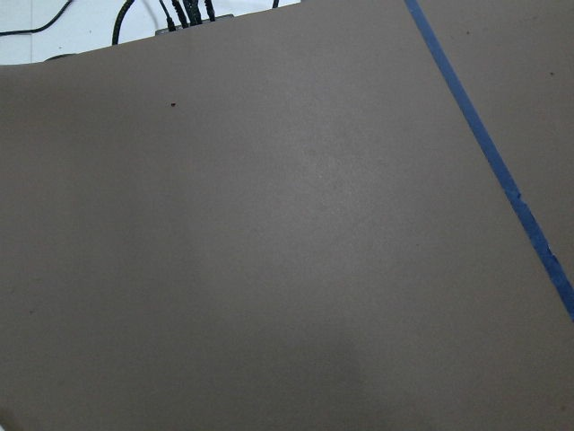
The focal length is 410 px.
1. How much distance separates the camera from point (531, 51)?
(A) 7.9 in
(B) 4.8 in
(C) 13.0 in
C
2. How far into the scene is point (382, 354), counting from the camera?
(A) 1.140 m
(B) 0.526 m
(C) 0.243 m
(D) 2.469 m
C
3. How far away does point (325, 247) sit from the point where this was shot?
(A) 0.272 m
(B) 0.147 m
A
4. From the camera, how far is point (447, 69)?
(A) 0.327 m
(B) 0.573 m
A
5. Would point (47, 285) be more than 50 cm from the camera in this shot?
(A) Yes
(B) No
B
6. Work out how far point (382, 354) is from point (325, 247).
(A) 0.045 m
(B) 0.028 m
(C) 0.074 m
C
